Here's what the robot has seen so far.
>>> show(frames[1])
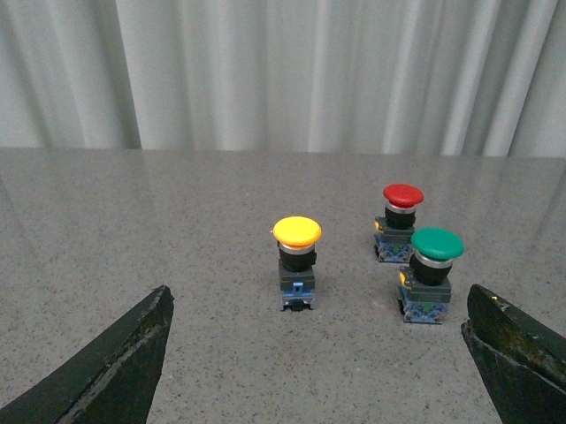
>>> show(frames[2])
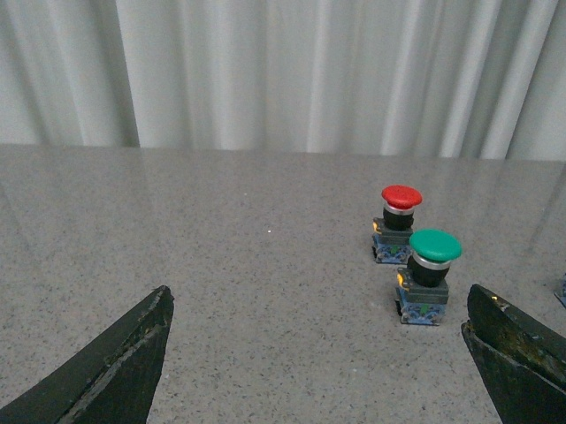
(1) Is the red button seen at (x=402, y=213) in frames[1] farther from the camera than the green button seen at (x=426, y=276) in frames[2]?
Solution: yes
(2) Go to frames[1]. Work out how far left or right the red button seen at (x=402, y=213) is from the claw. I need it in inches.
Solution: 4.2 right
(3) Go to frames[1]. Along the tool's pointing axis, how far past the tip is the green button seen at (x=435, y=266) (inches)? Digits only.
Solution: 5.1
